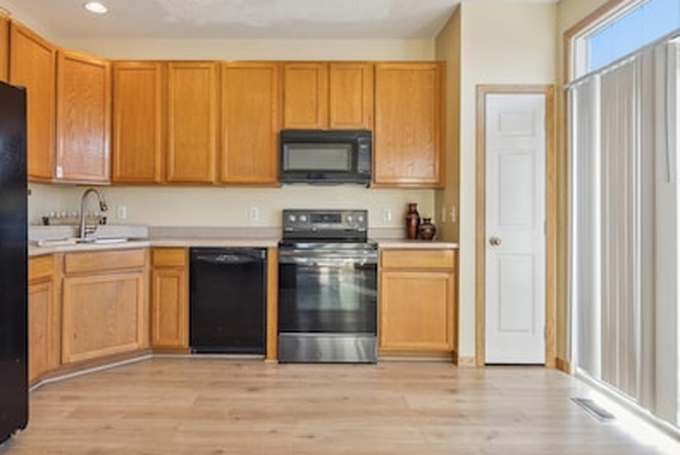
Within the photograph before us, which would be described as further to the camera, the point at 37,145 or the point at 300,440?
the point at 37,145

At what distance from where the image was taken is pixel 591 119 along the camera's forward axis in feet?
9.96

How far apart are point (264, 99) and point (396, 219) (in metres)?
1.54

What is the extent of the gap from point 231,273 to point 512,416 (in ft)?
6.83

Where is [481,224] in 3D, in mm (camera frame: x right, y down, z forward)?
(1014, -21, 3475)

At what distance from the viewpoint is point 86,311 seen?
3.07m

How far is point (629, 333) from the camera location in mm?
2686

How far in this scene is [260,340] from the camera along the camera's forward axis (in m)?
3.51

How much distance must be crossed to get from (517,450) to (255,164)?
2.69 metres

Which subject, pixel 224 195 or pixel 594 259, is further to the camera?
pixel 224 195

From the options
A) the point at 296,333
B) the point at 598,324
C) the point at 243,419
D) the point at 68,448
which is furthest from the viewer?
the point at 296,333

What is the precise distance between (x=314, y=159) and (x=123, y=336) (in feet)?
6.50

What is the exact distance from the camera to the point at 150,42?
3938mm

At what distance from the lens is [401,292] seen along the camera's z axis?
3569mm

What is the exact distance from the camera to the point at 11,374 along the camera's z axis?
6.61ft

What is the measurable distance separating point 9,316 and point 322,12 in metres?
2.86

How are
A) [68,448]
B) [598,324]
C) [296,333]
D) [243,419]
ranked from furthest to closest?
1. [296,333]
2. [598,324]
3. [243,419]
4. [68,448]

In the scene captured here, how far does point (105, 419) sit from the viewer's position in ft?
7.82

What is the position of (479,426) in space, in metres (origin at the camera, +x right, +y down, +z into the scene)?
(0.71, 1.03, 2.47)

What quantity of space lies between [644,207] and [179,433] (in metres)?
2.65

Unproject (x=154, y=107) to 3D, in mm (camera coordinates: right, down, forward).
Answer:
(-1545, -988, 3717)

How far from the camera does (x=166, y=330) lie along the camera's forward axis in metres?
3.47

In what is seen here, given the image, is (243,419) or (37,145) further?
(37,145)
